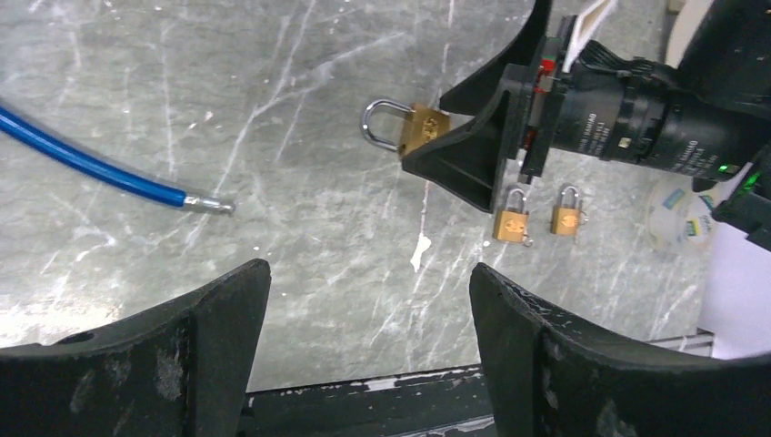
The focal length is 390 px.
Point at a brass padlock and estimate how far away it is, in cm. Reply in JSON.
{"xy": [509, 231], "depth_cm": 41.3}
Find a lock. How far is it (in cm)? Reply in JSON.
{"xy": [426, 123], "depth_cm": 34.2}
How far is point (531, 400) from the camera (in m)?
0.087
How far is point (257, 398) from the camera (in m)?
0.318
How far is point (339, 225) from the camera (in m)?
0.333
